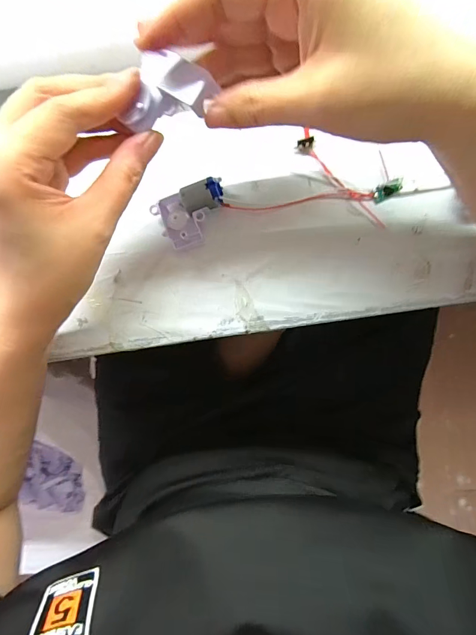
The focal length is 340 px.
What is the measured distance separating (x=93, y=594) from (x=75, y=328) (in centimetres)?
16.4

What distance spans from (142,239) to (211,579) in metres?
0.227

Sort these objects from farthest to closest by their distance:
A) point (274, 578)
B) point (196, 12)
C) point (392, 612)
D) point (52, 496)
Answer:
point (52, 496) → point (274, 578) → point (392, 612) → point (196, 12)

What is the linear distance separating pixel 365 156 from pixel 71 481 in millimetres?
803

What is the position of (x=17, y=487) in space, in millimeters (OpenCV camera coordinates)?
(-183, 141, 284)

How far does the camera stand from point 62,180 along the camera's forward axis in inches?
7.62

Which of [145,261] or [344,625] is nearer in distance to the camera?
[344,625]

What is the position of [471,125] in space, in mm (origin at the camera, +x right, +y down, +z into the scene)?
(98, -80, 143)

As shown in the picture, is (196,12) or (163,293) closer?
(196,12)

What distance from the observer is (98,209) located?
17.1 centimetres

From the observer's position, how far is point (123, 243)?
249mm

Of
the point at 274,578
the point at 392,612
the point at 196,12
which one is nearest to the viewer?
the point at 196,12

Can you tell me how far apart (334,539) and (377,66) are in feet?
0.831

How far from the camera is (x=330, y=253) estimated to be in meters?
0.233

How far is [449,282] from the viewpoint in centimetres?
22.3

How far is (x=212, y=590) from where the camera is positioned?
0.205 metres

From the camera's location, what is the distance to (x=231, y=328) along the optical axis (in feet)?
0.790

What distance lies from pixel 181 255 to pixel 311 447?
10.28 inches

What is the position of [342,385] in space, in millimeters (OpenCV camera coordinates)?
(116, 76, 381)

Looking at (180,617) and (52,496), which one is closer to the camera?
(180,617)

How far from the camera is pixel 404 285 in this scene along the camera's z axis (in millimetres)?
229

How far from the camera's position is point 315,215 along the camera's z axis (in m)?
0.232
